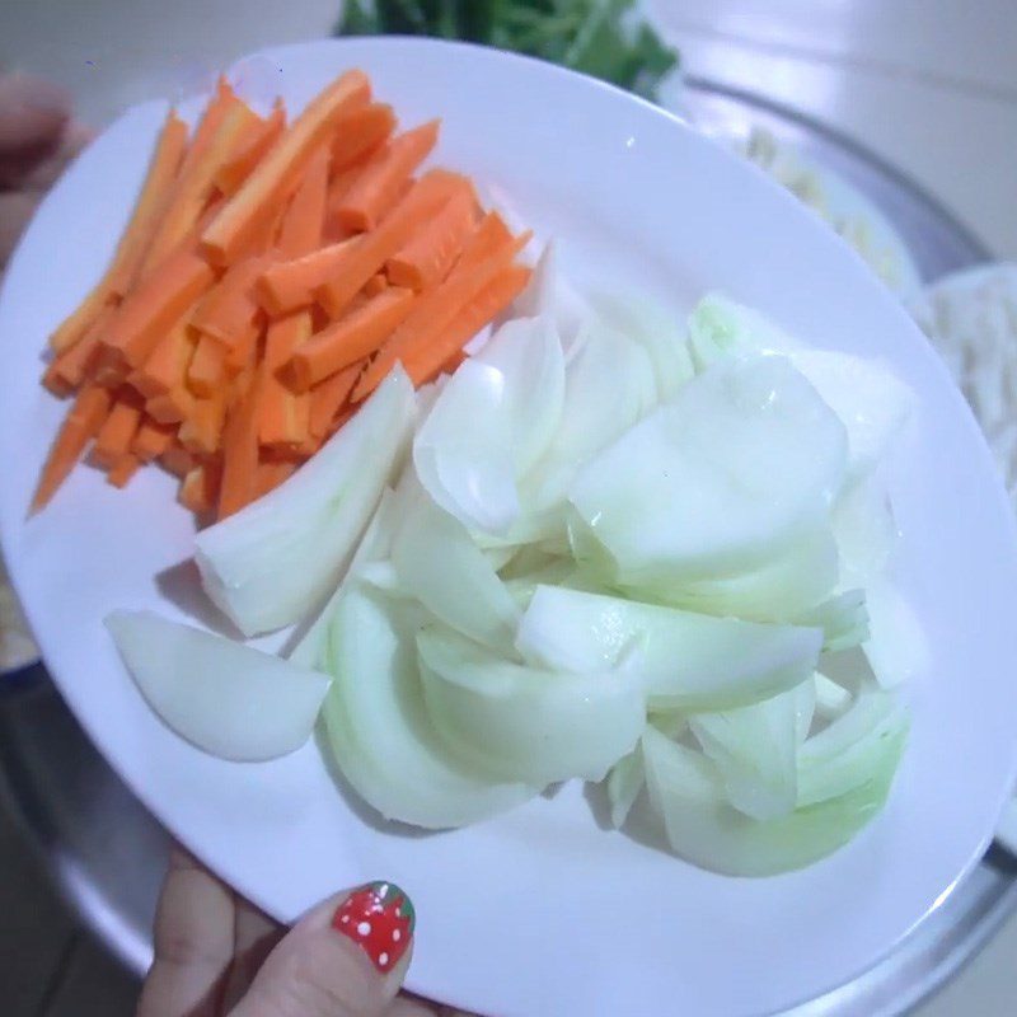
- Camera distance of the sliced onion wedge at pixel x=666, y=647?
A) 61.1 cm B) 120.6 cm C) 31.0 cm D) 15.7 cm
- C
